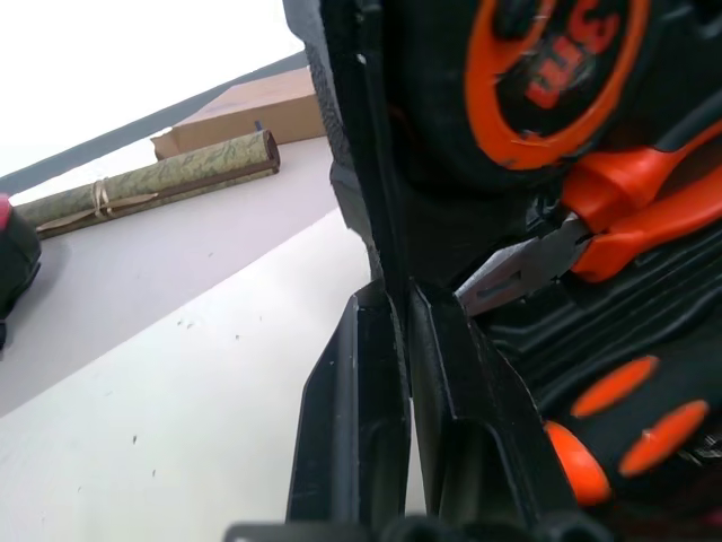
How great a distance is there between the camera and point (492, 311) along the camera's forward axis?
0.441 ft

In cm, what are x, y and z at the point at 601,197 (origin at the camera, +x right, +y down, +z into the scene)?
(6.3, -1.9, 11.6)

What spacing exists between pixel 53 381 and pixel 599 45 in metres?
0.285

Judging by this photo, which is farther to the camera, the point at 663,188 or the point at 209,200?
the point at 209,200

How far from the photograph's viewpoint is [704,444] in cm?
10.2

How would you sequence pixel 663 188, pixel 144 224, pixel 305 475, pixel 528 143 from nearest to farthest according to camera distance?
1. pixel 305 475
2. pixel 528 143
3. pixel 663 188
4. pixel 144 224

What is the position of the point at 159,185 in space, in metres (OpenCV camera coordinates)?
(-0.185, -0.078, 0.409)

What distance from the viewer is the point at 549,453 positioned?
0.059 meters

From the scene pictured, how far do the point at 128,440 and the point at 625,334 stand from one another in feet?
0.626

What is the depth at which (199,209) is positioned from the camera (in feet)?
1.278

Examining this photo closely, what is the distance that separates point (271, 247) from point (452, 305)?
0.225 meters

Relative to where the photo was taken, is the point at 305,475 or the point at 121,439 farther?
the point at 121,439

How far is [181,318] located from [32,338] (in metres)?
0.126

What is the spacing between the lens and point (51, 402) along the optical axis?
223 mm

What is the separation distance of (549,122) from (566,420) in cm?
7.2

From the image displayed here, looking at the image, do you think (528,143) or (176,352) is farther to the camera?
(176,352)

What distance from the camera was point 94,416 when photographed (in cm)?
20.5

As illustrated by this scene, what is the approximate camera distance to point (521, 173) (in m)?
0.096

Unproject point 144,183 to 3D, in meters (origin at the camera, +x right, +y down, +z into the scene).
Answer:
(-0.200, -0.081, 0.413)

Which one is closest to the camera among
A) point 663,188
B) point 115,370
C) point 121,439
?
point 663,188

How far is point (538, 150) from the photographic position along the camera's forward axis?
0.095 meters

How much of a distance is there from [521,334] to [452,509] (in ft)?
0.258

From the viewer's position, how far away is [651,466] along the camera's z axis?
0.099m
